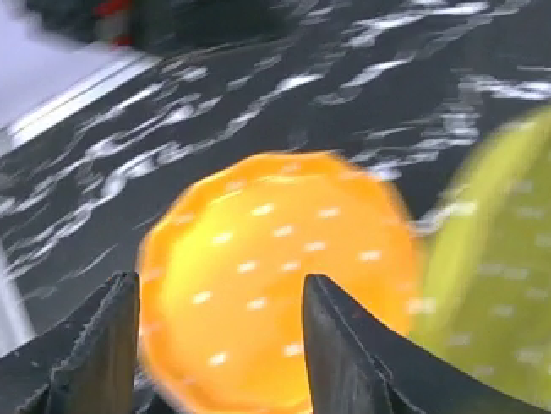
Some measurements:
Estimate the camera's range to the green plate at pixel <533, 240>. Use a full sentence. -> From the lens, the green plate at pixel <533, 240> is about 32.3 centimetres away.
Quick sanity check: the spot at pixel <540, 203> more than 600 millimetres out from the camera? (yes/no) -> no
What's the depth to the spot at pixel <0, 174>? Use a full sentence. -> In this image, the depth of the spot at pixel <0, 174> is roughly 59.5 centimetres.
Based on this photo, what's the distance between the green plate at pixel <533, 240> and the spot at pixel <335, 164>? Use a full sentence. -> The Euclidean distance from the green plate at pixel <533, 240> to the spot at pixel <335, 164> measures 17.4 centimetres.
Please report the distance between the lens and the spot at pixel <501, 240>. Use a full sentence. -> The spot at pixel <501, 240> has a depth from the camera of 29.8 centimetres.
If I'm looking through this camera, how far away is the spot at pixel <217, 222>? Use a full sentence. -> The z-distance from the camera to the spot at pixel <217, 222> is 48.6 centimetres.
